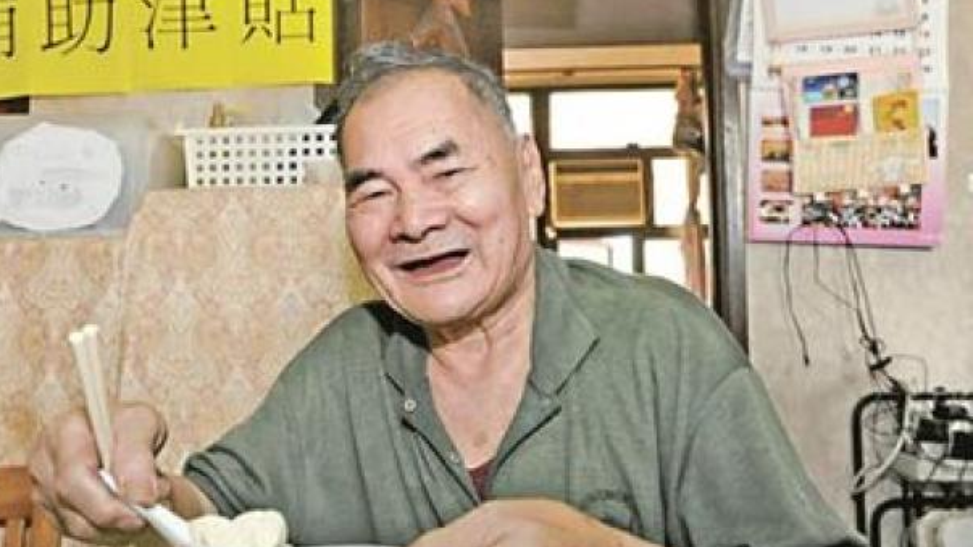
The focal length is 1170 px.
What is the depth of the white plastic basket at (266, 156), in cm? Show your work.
Edges: (182, 158), (336, 154)
Real size ≈ 30.0 cm
Apparent size = √((336 - 182)² + (158 - 154)²) = 154 px
Distance from the camera = focal length × real size / apparent size = 1170 × 30.0 / 154 = 227.9 cm
